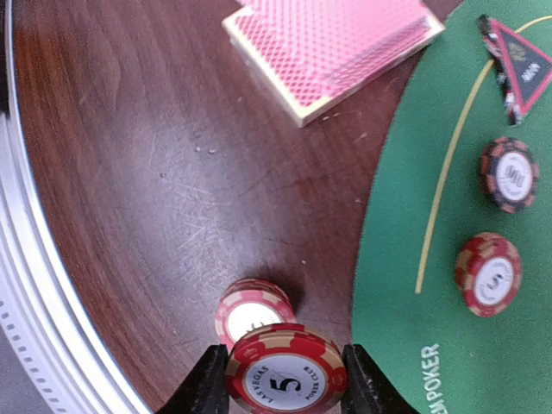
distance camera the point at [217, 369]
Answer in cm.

7.4

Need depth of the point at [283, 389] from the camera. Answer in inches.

3.0

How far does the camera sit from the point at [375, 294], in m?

0.144

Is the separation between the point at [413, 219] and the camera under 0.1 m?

No.

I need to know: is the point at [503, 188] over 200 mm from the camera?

No.

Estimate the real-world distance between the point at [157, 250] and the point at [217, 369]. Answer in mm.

96

